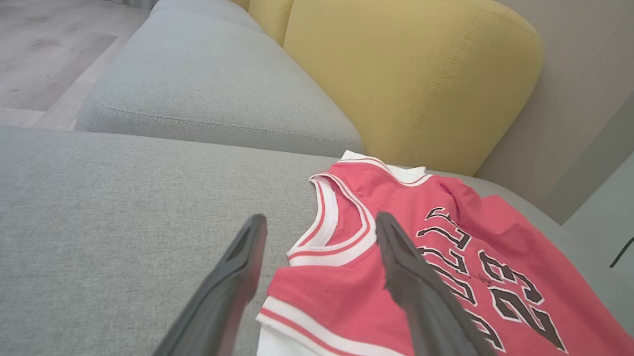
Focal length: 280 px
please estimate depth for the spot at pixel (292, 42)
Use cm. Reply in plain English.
About 131.0 cm.
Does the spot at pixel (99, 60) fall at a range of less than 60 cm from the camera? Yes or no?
No
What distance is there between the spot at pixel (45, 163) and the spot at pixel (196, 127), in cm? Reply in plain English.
Looks like 25.9 cm.
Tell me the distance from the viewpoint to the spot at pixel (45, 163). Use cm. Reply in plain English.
Around 23.9 cm.
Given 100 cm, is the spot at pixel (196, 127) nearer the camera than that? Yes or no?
Yes
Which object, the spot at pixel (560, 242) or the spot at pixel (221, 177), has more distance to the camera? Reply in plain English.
That would be the spot at pixel (560, 242).
